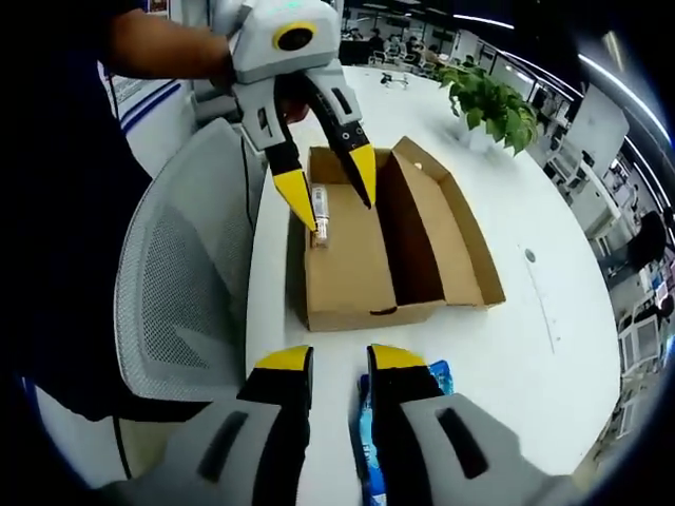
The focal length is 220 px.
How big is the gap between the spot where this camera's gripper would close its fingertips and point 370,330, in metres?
0.17

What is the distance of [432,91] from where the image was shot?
104.7 centimetres

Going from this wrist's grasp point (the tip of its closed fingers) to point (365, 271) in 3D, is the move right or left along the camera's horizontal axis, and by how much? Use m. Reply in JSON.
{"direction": "right", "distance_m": 0.030}

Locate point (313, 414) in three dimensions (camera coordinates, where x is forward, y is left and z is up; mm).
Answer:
(219, 30, -207)

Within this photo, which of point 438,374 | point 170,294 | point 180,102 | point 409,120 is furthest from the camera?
point 180,102

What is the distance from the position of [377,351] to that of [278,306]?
0.23 meters

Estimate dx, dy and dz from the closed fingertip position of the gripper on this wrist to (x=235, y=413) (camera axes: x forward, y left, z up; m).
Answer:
(-0.078, 0.043, 0.004)

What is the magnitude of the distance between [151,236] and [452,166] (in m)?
0.68

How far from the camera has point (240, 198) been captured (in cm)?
37.7

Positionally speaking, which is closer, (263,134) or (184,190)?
(263,134)

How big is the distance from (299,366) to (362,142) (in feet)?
0.51

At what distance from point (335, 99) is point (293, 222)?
256 mm

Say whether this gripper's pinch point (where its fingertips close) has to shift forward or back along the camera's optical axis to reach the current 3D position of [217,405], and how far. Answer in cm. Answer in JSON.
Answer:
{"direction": "back", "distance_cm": 7.7}

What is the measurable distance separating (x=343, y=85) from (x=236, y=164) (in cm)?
30.3

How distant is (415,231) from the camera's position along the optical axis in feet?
0.99

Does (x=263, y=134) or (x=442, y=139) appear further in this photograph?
(x=442, y=139)

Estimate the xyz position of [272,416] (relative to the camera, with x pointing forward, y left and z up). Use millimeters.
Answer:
(50, 20, -50)

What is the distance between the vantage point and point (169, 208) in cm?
22.0

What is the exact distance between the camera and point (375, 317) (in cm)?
23.6

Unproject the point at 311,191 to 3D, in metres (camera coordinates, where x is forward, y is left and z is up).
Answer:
(0.381, 0.047, 0.102)

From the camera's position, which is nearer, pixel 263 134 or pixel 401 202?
pixel 263 134

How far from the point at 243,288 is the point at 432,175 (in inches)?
17.16

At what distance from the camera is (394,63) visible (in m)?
4.08

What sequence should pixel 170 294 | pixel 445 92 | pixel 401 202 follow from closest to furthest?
pixel 170 294 < pixel 401 202 < pixel 445 92

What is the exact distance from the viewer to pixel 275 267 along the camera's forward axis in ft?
1.08

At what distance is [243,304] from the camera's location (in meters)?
0.32

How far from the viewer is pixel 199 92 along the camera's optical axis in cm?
132.9
